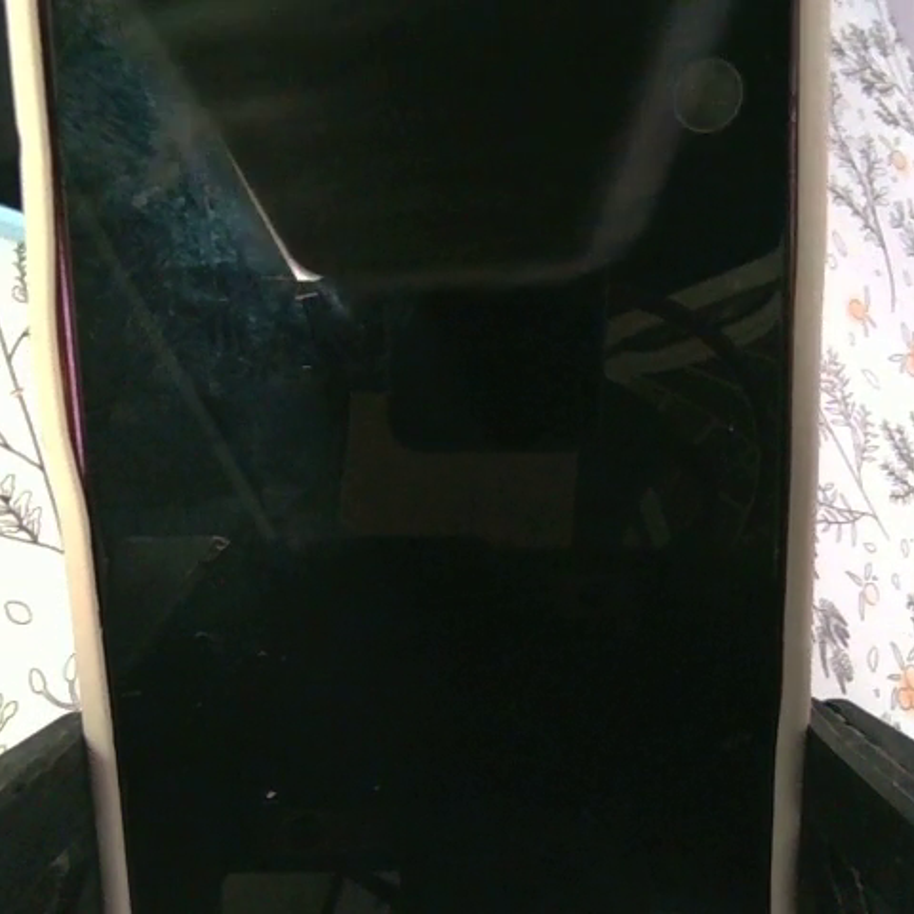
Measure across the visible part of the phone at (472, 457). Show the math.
True span ≈ 7.1 cm
Opposite edges: (56, 457), (814, 457)
Apparent span = 814 - 56 = 758 px
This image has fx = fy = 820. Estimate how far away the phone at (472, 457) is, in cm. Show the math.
Depth = focal length * true span / apparent span = 820 * 7.1 / 758 = 7.7 cm
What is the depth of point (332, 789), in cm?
8.1
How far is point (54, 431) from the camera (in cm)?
7.6
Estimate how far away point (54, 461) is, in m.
0.077
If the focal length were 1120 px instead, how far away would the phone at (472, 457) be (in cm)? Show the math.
Depth = focal length * true span / apparent span = 1120 * 7.1 / 758 = 10.5 cm
